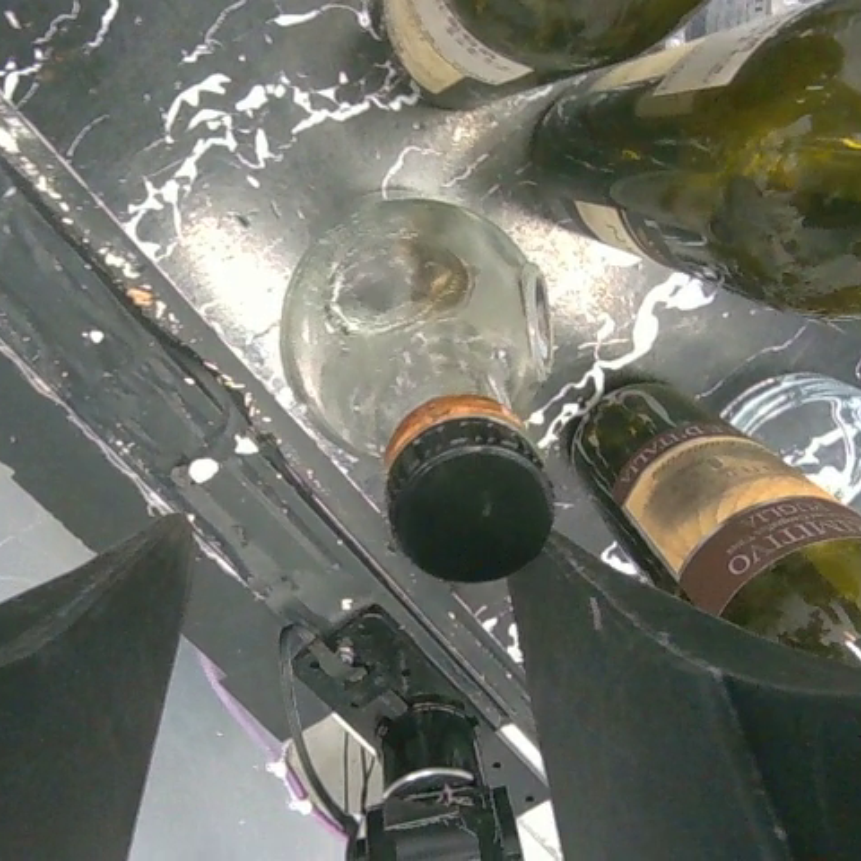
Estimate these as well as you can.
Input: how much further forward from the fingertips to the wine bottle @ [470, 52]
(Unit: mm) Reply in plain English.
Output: Moving straight along its axis, the tool tip reaches the level of the wine bottle @ [470, 52] after 104 mm.
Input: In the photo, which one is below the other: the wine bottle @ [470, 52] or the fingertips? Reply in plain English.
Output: The fingertips appear below the wine bottle @ [470, 52] in the photo.
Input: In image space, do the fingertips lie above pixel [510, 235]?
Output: No.
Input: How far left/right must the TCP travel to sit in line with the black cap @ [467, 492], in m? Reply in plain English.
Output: The left/right displacement of the black cap @ [467, 492] relative to the tool tip is 0.021 m right.
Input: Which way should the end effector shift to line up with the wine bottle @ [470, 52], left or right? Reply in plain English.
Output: Horizontally, the wine bottle @ [470, 52] is offset from the gripper to the right.
